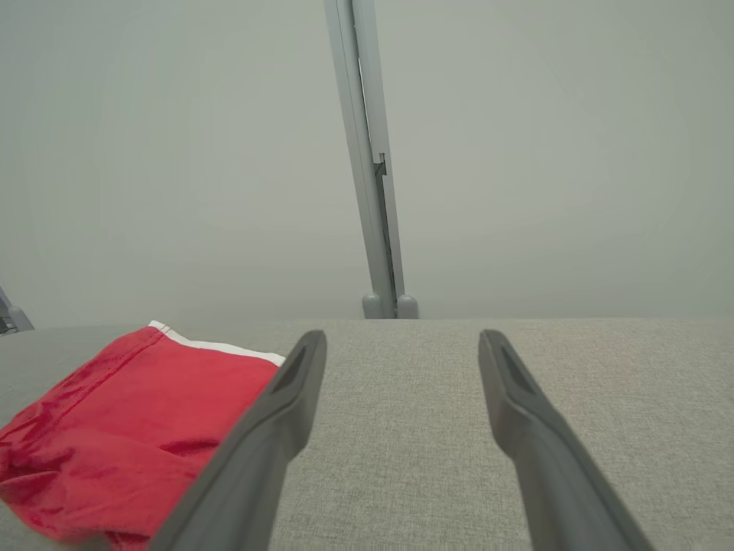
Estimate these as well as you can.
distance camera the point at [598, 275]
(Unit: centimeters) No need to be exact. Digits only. 63
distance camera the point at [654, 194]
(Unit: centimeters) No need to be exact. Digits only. 56
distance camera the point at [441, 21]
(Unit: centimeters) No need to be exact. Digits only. 55
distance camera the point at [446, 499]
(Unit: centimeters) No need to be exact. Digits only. 21
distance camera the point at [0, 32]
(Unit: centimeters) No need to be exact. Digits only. 71
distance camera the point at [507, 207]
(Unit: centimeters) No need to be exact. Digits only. 62
